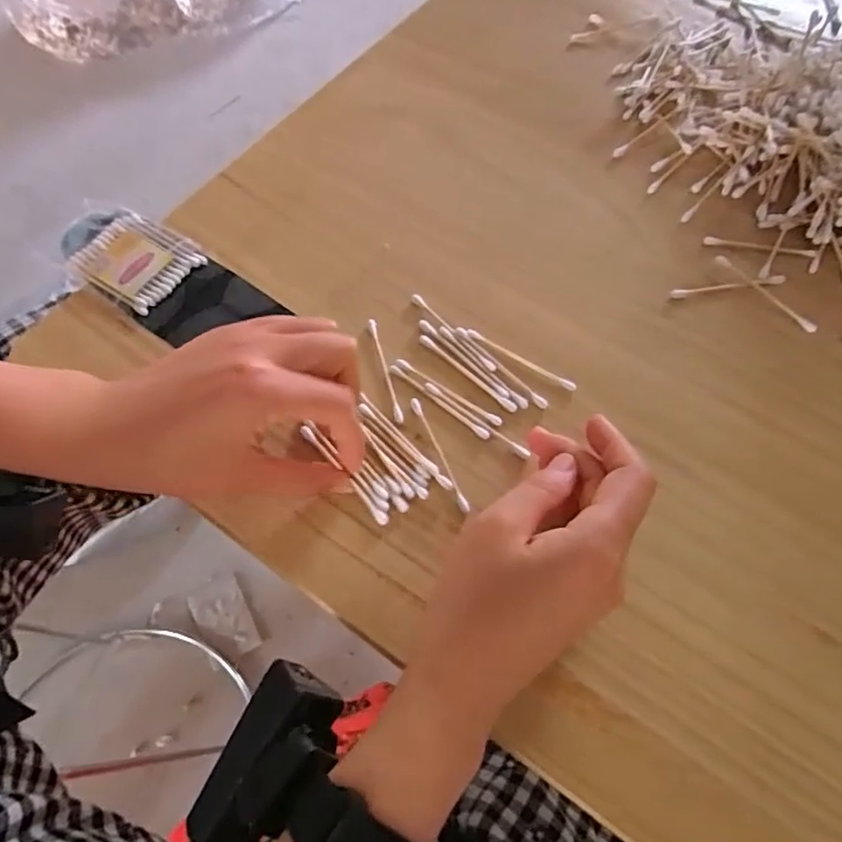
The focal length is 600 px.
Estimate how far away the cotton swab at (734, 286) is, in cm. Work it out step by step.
Opposite edges: (668, 296), (785, 279)
Physical size: about 7.2 cm
Size in pixels = sqrt((785 - 668)^2 + (296 - 279)^2) = 118 px
Distance from the camera = focal length * physical size / size in pixels = 600 * 7.2 / 118 = 36.6 cm
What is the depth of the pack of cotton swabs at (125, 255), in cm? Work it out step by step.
Opposite edges: (73, 221), (180, 285)
Physical size: about 8.2 cm
Size in pixels = sqrt((180 - 73)^2 + (285 - 221)^2) = 125 px
Distance from the camera = focal length * physical size / size in pixels = 600 * 8.2 / 125 = 39.4 cm
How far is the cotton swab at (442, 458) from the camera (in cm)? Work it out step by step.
Opposite edges: (412, 398), (468, 514)
Physical size: about 6.9 cm
Size in pixels = sqrt((468 - 412)^2 + (514 - 398)^2) = 129 px
Distance from the camera = focal length * physical size / size in pixels = 600 * 6.9 / 129 = 32.1 cm
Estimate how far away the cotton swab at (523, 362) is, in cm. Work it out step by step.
Opposite edges: (467, 332), (576, 390)
Physical size: about 7.2 cm
Size in pixels = sqrt((576 - 467)^2 + (390 - 332)^2) = 123 px
Distance from the camera = focal length * physical size / size in pixels = 600 * 7.2 / 123 = 35.1 cm
